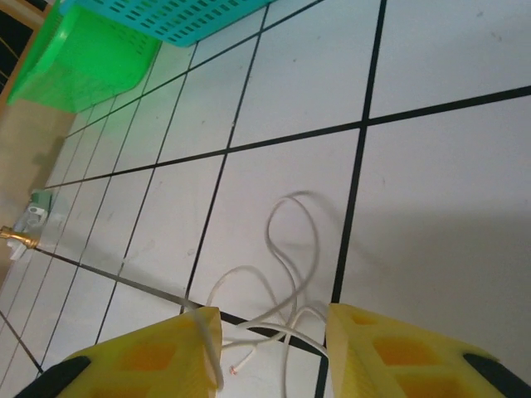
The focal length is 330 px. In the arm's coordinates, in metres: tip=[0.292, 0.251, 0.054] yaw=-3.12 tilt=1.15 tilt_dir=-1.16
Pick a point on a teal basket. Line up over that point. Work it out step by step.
Teal basket: at (179, 22)
Where the gripper would land: (349, 339)
Error right in the image ≈ -0.099 m
Error up in the image ≈ 0.265 m
Image right, in the arm's axes = (cos(yaw), sin(yaw)) = (cos(-3.12), sin(-3.12)) = (-1.000, -0.022)
Image up, in the arm's axes = (-sin(yaw), cos(yaw)) = (0.022, -1.000)
Move = error right * image right + error up * image up = -0.099 * (-1.000, -0.022) + 0.265 * (0.022, -1.000) = (0.105, -0.263) m
Target = tip + move = (0.292, 0.251) + (0.105, -0.263) = (0.397, -0.012) m
Distance to move = sqrt(0.105^2 + (-0.263)^2) = 0.283 m
Lined up before the move (within 0.02 m)? 0.283 >= 0.02, so no
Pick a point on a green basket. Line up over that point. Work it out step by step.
Green basket: at (87, 58)
Where the gripper would land: (349, 339)
Error right in the image ≈ -0.222 m
Error up in the image ≈ 0.296 m
Image right, in the arm's axes = (cos(yaw), sin(yaw)) = (cos(-3.12), sin(-3.12)) = (-1.000, -0.022)
Image up, in the arm's axes = (-sin(yaw), cos(yaw)) = (0.022, -1.000)
Move = error right * image right + error up * image up = -0.222 * (-1.000, -0.022) + 0.296 * (0.022, -1.000) = (0.229, -0.291) m
Target = tip + move = (0.292, 0.251) + (0.229, -0.291) = (0.521, -0.040) m
Distance to move = sqrt(0.229^2 + (-0.291)^2) = 0.370 m
Lined up before the move (within 0.02 m)? 0.370 >= 0.02, so no
